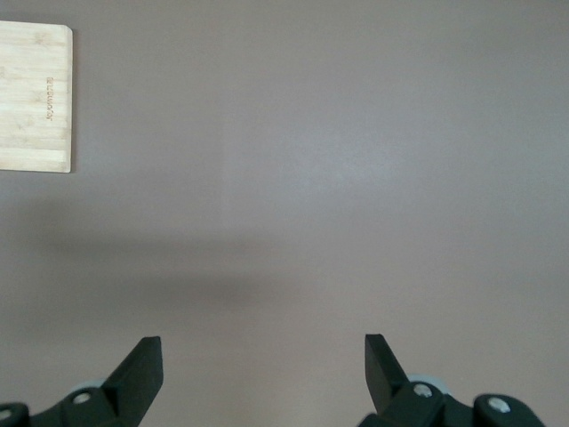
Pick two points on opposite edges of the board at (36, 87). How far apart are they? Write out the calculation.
Physical size ≈ 23.9 cm
Endpoints: (36, 23), (36, 170)
Size in the image = 170 - 23 = 147 px
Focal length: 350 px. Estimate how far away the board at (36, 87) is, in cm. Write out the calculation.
Distance = focal length × physical size / size in the image = 350 × 23.9 / 147 = 56.9 cm
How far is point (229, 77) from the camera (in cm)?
58.2
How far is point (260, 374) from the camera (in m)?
0.615
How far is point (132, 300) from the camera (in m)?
0.604
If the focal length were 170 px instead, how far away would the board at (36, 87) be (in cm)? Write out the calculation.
Distance = focal length × physical size / size in the image = 170 × 23.9 / 147 = 27.6 cm
